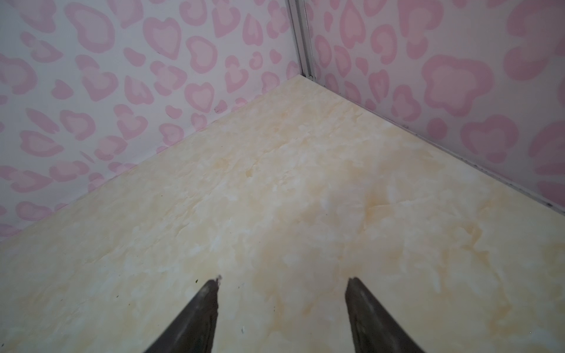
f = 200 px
Please tell me whether the spot at pixel (207, 236) or the spot at pixel (487, 241) is farther from the camera. -> the spot at pixel (207, 236)
is the camera less than 170 millimetres away from the spot at pixel (304, 191)
Write 1 for yes and 0 for no. -> 0
Say which is more distant from the camera: the spot at pixel (59, 202) or the spot at pixel (68, 275). -> the spot at pixel (59, 202)
What's the depth of the spot at pixel (255, 224) in this frame? -> roughly 281 millimetres
Measure the spot at pixel (304, 191) to the spot at pixel (487, 241), straight line. -> roughly 197 millimetres
In three-dimensional space, how far apart are the spot at pixel (59, 202) and the spot at pixel (255, 224)? -> roughly 577 millimetres
